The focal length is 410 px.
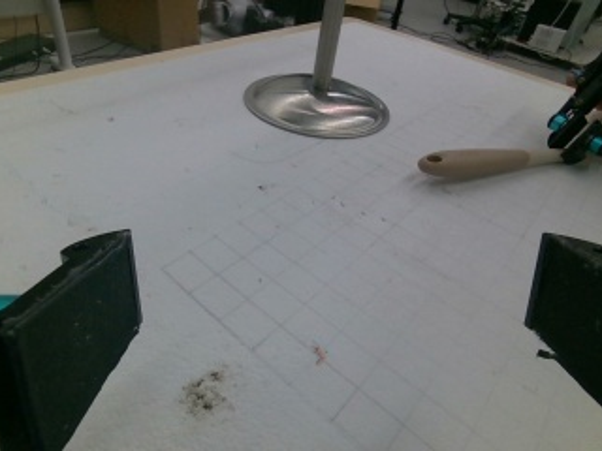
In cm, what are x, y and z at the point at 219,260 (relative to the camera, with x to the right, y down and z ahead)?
(-4.7, 2.0, 23.5)

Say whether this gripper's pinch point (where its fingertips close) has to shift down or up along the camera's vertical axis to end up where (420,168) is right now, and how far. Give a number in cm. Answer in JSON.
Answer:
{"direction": "up", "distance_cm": 5.3}

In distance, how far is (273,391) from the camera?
180mm

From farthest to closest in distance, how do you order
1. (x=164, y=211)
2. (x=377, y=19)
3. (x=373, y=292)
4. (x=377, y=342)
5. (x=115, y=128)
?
(x=377, y=19) → (x=115, y=128) → (x=164, y=211) → (x=373, y=292) → (x=377, y=342)

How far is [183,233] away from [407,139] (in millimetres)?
237

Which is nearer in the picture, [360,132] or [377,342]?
[377,342]

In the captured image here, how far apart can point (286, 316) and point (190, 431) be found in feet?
0.234

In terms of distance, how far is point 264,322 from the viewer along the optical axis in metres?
0.207

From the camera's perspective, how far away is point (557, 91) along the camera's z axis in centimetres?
56.8

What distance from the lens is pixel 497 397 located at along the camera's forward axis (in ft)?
0.633

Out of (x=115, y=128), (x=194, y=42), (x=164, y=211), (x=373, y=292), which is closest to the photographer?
(x=373, y=292)

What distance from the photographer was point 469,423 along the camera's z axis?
18.1 centimetres

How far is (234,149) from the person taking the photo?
0.333m

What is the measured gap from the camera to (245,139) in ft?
1.135

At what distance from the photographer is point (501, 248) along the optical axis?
280 millimetres

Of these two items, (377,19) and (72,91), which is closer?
(72,91)

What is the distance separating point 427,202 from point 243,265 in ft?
0.512

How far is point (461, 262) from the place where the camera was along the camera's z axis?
26.4 centimetres

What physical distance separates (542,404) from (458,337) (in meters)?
0.047

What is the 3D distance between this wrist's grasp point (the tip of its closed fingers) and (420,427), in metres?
0.111

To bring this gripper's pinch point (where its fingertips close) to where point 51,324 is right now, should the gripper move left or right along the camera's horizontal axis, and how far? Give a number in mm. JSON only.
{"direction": "left", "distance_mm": 43}

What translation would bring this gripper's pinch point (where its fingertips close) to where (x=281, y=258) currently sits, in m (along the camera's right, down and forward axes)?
(-0.019, 0.012, 0.131)

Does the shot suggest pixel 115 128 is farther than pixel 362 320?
Yes

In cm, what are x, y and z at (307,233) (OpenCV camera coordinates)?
(0.4, 0.5, 26.5)

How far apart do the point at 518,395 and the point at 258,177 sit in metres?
0.210

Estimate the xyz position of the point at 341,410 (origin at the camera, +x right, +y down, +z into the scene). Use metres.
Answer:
(0.018, 0.081, 0.178)

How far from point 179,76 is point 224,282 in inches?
11.66
